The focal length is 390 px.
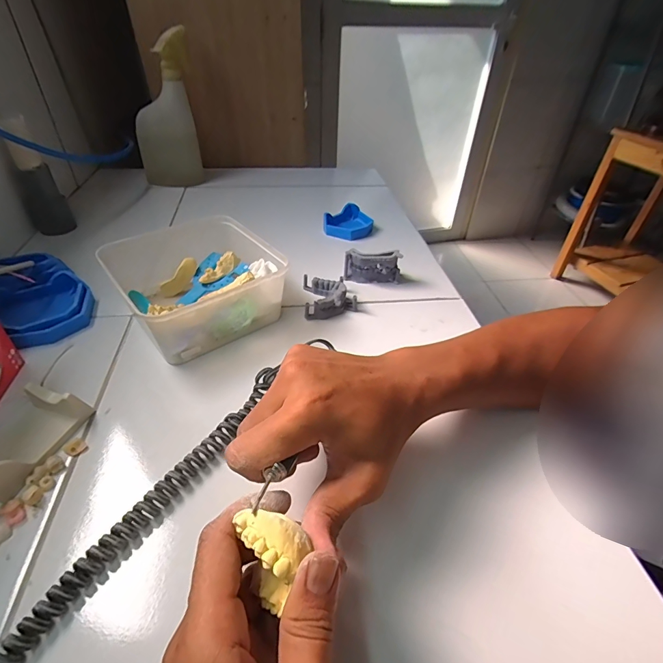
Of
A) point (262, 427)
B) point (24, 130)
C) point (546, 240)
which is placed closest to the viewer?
point (262, 427)

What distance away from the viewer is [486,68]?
4.763 feet

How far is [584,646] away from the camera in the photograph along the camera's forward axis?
0.760ft

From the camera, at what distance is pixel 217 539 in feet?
0.635

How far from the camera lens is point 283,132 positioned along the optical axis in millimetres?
793

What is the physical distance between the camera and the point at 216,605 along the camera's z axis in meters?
0.171

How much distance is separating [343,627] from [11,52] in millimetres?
808

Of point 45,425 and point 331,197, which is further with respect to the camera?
point 331,197

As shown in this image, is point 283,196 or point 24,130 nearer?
point 24,130

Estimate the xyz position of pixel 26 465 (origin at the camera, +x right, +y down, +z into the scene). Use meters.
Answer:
(-0.229, 0.101, 0.293)

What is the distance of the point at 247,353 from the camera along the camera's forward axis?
0.417 meters

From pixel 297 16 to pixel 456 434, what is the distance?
0.717m

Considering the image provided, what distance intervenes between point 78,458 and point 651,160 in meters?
1.786

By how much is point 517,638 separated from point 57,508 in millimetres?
320

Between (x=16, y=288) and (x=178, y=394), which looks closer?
(x=178, y=394)

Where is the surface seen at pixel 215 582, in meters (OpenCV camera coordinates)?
(-0.053, 0.115, 0.179)

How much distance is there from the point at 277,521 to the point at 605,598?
0.737 feet

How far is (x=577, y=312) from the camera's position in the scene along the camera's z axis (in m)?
0.368

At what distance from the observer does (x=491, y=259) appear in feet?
6.521

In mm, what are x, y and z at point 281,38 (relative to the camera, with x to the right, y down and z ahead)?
(-87, -509, 678)

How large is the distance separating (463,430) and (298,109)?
69.9 cm

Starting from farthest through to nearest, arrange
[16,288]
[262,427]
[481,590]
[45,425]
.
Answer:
1. [16,288]
2. [45,425]
3. [481,590]
4. [262,427]

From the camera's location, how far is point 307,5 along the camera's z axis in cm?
120.9
